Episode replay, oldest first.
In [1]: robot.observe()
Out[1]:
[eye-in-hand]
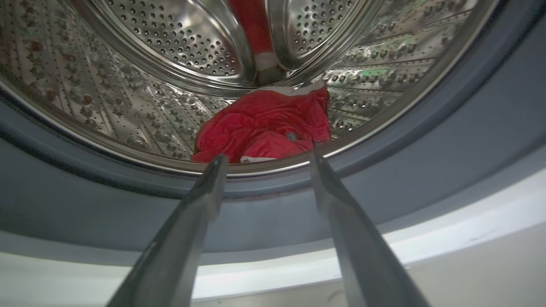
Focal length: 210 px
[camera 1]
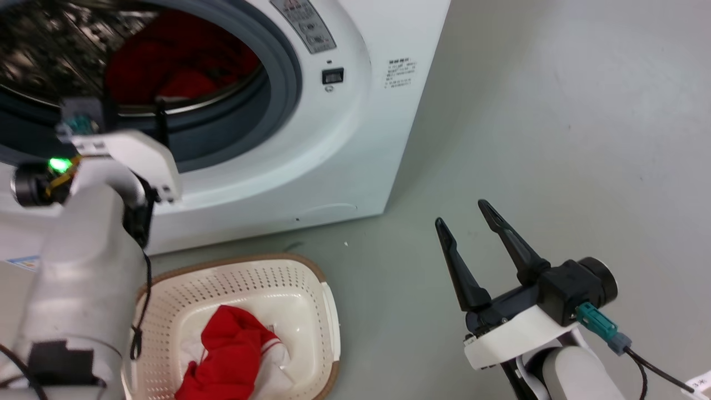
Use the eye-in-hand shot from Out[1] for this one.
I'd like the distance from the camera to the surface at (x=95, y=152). 0.157m
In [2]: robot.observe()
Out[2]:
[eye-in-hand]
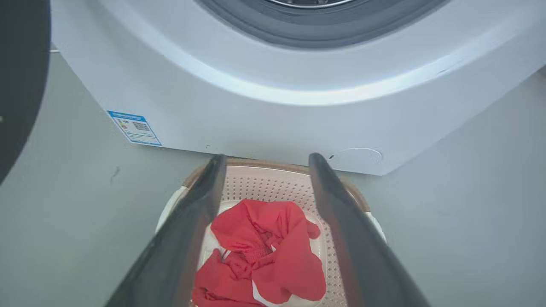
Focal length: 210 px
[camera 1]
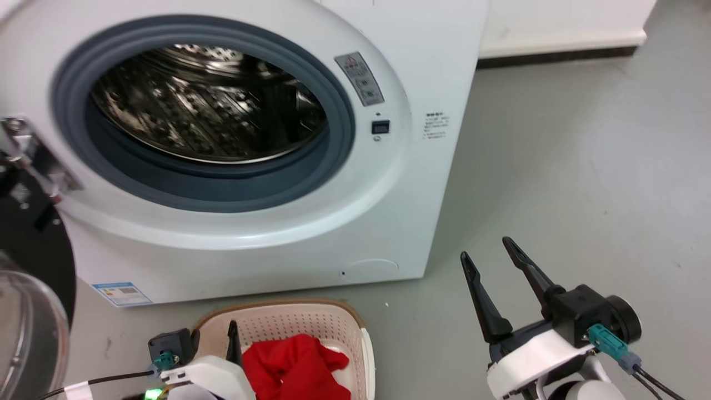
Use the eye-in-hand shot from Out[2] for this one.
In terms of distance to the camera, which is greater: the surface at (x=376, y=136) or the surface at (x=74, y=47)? The surface at (x=376, y=136)
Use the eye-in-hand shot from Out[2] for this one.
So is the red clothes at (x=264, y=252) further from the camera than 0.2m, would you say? Yes
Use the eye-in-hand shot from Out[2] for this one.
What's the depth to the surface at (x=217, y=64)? 0.290m
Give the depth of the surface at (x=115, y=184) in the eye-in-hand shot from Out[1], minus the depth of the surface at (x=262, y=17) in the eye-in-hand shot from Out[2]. -0.076m
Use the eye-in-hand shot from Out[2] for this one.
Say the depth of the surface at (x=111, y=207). 0.433m
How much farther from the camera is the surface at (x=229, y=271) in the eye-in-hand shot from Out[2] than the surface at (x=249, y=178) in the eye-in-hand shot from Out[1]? 0.135m
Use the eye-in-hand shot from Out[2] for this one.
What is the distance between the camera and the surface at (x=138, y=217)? 0.430m
